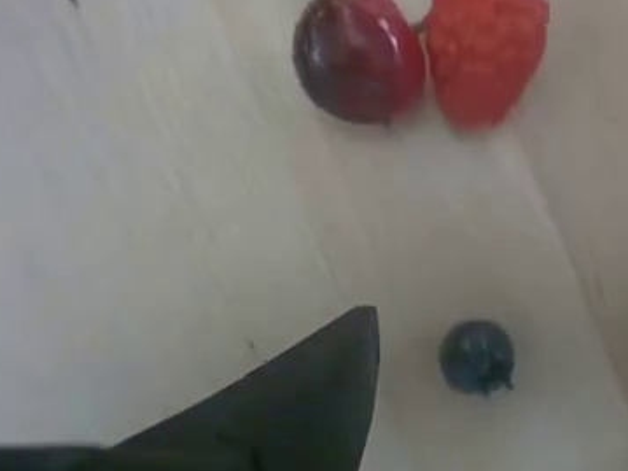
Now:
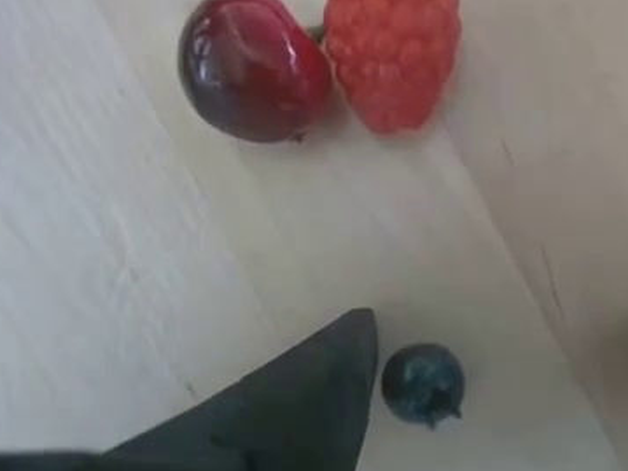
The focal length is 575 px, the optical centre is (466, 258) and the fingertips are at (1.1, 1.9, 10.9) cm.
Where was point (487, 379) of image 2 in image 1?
[534, 357]
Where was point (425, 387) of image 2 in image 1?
[483, 358]
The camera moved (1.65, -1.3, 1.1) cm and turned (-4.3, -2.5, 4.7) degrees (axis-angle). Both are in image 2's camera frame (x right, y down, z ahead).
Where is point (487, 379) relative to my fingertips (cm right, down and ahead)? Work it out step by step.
In image 1: (534, 357)
Lens distortion: small
Without the rotation = (534, 357) rotated by (4.3, 2.5, -4.7) degrees = (565, 307)
Parallax in x = 565 - 487 = 78 px
Pixels from centre = 565 - 466 = 99 px
Depth = (focal length * move right - pixels from centre * move ahead) / parallax = (575 * 1.65 - 99 * 1.1) / 78 = (948.75 - 108.9) / 78 = 839.85 / 78 = 10.8 cm
Right of the camera = (x - centre x) * depth / focal length = (487 - 466) * 10.8 / 575 = 0.4 cm
Down from the camera = (y - centre y) * depth / focal length = (379 - 258) * 10.8 / 575 = 2.3 cm
From the fingertips = (right, down, depth) - fingertips = (0.4, 2.3, 10.8) - (1.1, 1.9, 10.9) = (-0.7, 0.4, -0.1) cm
Between the fingers? yes
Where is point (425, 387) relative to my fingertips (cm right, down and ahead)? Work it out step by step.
In image 1: (483, 358)
Lens distortion: small
Without the rotation = (483, 358) rotated by (4.3, 2.5, -4.7) degrees = (514, 312)
Parallax in x = 514 - 425 = 89 px
Pixels from centre = 514 - 466 = 48 px
Depth = (focal length * move right - pixels from centre * move ahead) / parallax = (575 * 1.65 - 48 * 1.1) / 89 = (948.75 - 52.8) / 89 = 895.95 / 89 = 10.1 cm
Right of the camera = (x - centre x) * depth / focal length = (425 - 466) * 10.1 / 575 = -0.7 cm
Down from the camera = (y - centre y) * depth / focal length = (387 - 258) * 10.1 / 575 = 2.3 cm
From the fingertips = (right, down, depth) - fingertips = (-0.7, 2.3, 10.1) - (1.1, 1.9, 10.9) = (-1.8, 0.4, -0.8) cm
Between the fingers? yes
